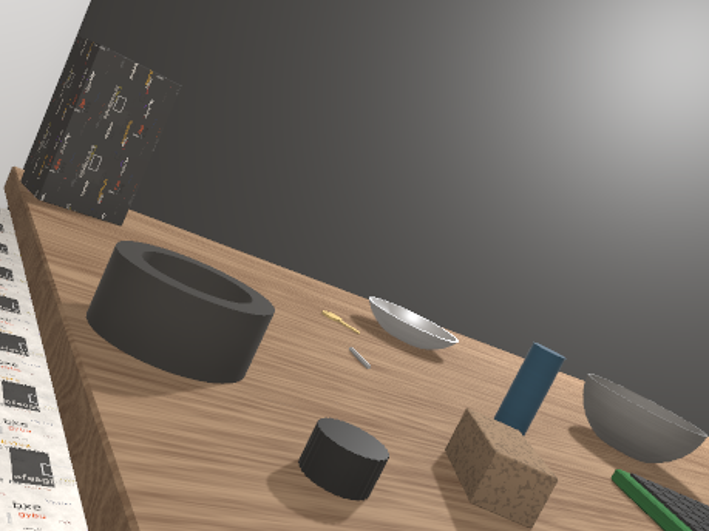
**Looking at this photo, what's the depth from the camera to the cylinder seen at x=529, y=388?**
Around 63.4cm

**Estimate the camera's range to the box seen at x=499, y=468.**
Around 42.1cm

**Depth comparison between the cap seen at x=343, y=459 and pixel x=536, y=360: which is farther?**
Pixel x=536, y=360

